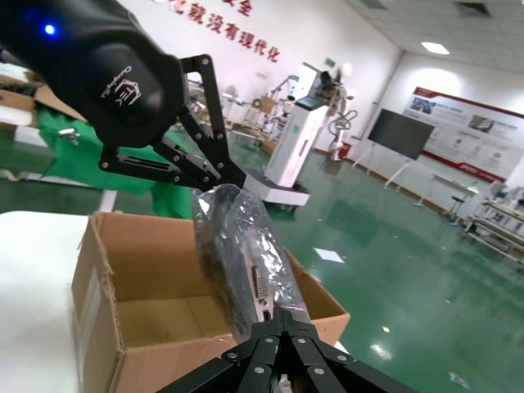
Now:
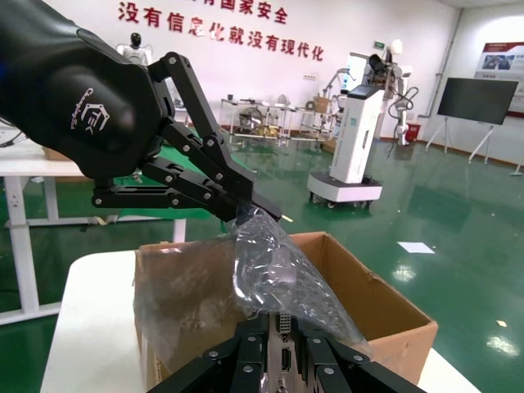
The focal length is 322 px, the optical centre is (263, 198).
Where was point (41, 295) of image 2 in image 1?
out of view
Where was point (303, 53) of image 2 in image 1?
[259, 50]
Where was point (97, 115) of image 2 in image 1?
[130, 91]
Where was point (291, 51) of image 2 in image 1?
[248, 45]
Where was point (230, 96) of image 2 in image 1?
hidden
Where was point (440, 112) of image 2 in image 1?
[370, 137]
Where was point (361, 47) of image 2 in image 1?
[313, 60]
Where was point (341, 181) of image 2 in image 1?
[274, 182]
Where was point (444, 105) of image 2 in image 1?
[375, 132]
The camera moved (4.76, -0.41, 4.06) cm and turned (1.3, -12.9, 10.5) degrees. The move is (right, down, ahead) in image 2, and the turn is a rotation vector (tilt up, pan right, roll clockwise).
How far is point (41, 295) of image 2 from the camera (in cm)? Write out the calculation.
In image 1: out of view, so can't triangulate
Depth ~ 157.7 cm
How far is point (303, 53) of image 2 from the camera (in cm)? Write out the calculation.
In image 1: (259, 50)
Lens distortion: small
With the camera's turn undone = (259, 50) rotated by (-1.3, 12.9, -10.5) degrees = (305, 53)
Parallax in x = 305 - 303 = 2 px, too small to triangulate
Depth ~ 568.8 cm
